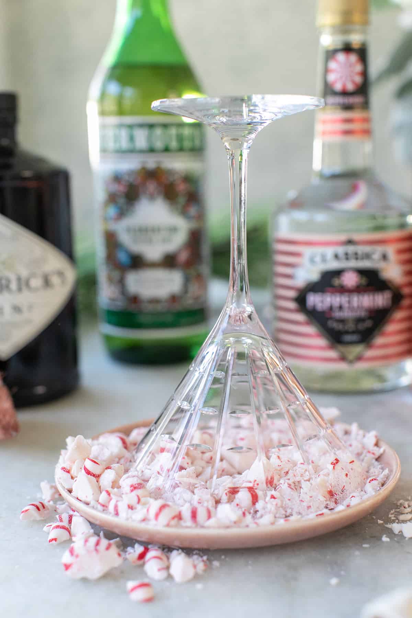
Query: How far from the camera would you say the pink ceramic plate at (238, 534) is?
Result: Estimated at 490 mm.
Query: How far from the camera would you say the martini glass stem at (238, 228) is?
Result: Estimated at 557 mm.
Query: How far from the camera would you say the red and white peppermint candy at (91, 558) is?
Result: Estimated at 499 mm.
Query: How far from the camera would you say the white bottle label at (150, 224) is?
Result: Estimated at 846 mm.
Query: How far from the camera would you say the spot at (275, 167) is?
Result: Estimated at 1130 mm.
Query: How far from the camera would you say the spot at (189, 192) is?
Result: Estimated at 847 mm.
